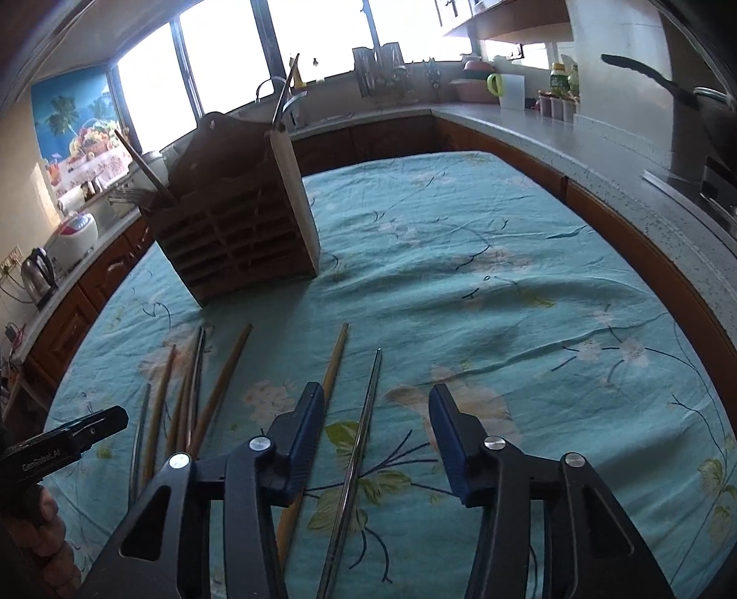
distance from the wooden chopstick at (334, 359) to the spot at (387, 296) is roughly 67 millimeters
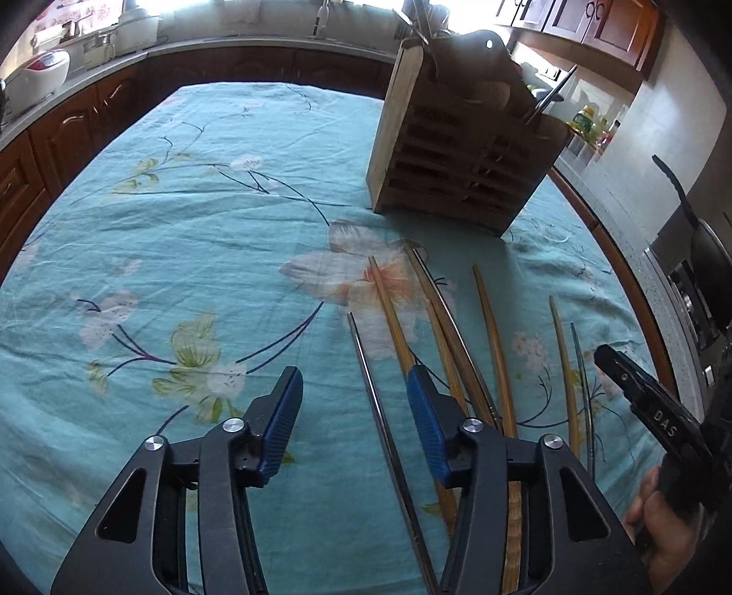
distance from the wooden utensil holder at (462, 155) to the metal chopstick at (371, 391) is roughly 177 millimeters
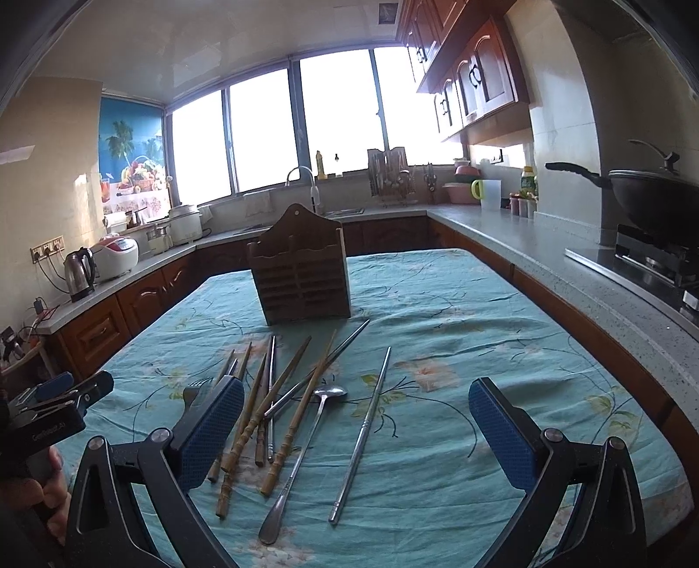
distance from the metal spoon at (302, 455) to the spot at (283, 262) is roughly 277 millimeters
